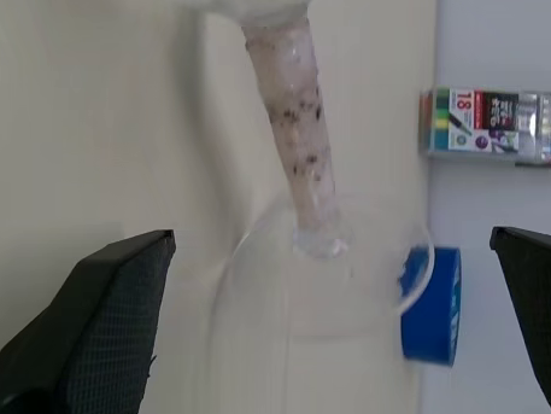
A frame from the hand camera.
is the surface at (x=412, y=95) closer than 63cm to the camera Yes.
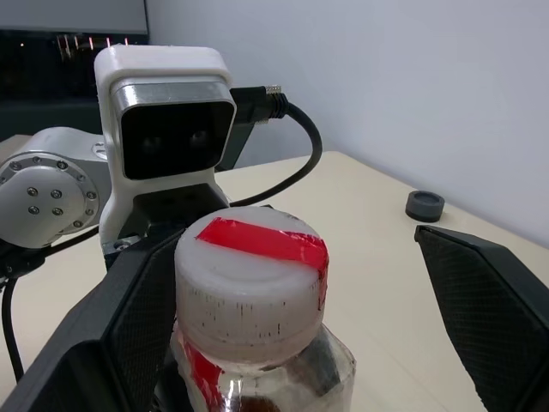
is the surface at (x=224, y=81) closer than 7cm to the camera No.
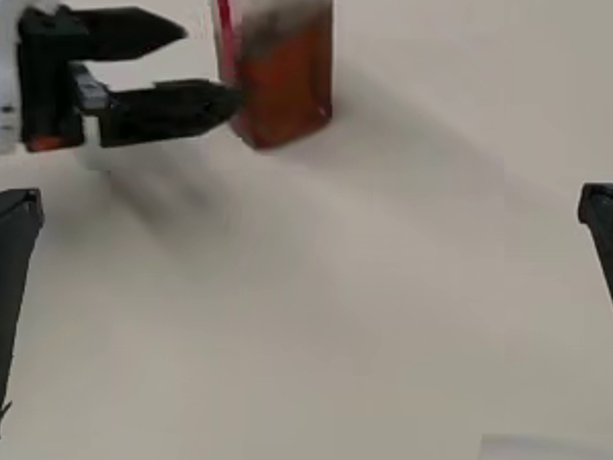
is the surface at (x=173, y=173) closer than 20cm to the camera No.
